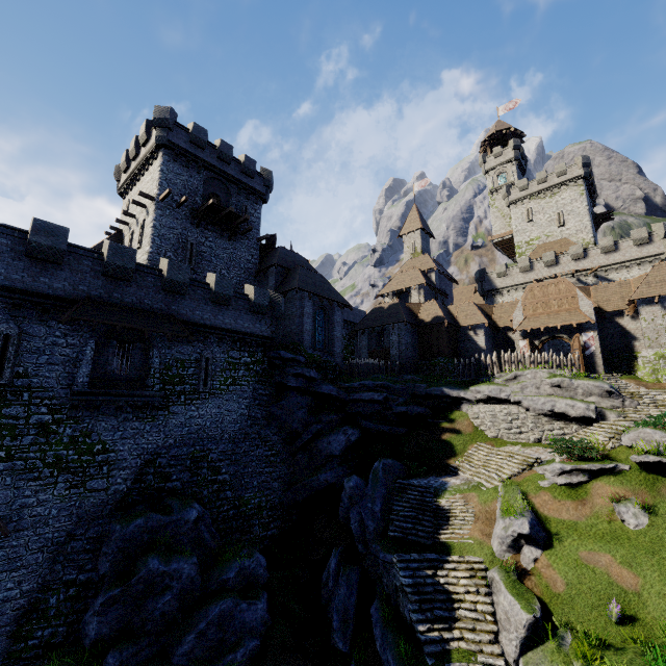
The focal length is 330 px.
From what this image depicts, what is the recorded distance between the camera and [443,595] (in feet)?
46.2

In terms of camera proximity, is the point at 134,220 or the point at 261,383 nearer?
the point at 261,383

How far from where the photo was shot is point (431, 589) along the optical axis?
14.2m

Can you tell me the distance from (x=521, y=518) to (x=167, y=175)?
1290 inches

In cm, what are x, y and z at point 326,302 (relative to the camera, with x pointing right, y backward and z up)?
(-62, -3064, 282)

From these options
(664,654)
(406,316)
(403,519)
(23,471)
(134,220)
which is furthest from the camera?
(406,316)

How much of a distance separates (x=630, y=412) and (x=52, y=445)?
3207 centimetres

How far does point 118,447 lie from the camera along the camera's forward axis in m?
17.2

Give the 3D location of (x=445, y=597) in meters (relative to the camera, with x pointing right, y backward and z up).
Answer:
(4.75, -14.01, -11.14)

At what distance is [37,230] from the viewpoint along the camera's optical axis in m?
15.3

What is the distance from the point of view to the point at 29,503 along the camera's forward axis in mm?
14516

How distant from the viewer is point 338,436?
79.6 ft

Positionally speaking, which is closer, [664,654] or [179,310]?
[664,654]

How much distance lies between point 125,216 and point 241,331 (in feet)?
62.8

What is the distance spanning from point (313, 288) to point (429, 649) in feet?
78.1

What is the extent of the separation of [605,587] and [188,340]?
22728mm

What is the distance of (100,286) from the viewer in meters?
17.3

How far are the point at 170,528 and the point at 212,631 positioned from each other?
15.4 feet

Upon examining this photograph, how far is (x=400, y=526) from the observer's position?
17969mm

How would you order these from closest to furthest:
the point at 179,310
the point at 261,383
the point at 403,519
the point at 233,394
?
the point at 403,519 < the point at 179,310 < the point at 233,394 < the point at 261,383

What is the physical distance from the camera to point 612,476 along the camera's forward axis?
51.6 ft

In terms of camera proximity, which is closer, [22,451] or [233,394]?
[22,451]

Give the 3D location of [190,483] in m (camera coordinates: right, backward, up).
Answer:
(-8.14, -19.09, -8.62)
